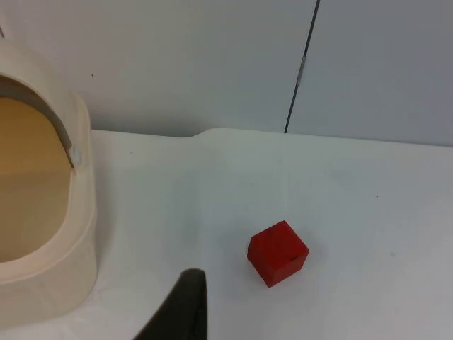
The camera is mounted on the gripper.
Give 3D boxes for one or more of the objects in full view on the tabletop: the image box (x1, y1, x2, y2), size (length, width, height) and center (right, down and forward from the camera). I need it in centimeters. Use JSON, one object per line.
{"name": "red cube", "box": [247, 221, 309, 288], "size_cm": [5.2, 5.2, 5.2], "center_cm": [6.0, 10.6, 52.1]}

